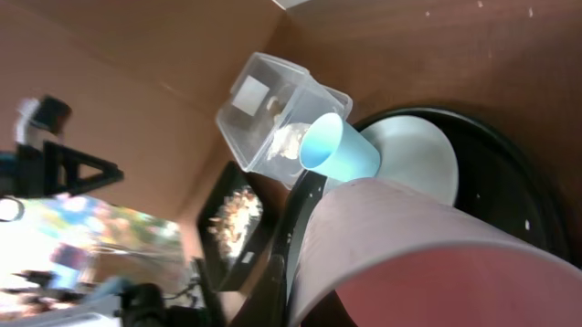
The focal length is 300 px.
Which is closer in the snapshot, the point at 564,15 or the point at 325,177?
the point at 564,15

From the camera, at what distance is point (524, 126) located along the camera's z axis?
277 mm

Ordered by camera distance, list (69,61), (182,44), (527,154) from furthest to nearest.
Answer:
(182,44)
(69,61)
(527,154)

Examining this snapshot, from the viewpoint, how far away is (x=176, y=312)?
50.9 centimetres

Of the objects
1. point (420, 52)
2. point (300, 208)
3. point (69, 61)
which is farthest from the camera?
point (69, 61)

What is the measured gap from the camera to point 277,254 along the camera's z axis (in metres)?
0.47

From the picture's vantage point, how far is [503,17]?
1.111ft

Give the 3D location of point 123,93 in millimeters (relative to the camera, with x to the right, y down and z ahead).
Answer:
(-481, -201, 842)

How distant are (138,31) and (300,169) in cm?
65.4

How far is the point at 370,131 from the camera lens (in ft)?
1.36

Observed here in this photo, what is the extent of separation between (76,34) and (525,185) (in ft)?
3.17

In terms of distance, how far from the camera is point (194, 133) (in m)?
0.97

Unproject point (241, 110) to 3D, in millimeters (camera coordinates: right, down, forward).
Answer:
(-123, -133, 738)

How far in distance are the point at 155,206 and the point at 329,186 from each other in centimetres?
76.0

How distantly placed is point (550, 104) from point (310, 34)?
59.2 centimetres

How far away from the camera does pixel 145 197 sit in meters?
0.96

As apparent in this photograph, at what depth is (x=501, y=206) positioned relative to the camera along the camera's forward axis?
0.26m

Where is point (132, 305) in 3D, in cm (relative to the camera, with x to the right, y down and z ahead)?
(-25.4, 22.8, 47.1)

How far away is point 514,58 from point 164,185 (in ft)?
3.12

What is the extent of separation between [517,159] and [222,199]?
62.4 cm

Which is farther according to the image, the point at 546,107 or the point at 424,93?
the point at 424,93

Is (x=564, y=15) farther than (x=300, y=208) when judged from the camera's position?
No

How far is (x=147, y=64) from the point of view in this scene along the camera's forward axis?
2.786 ft
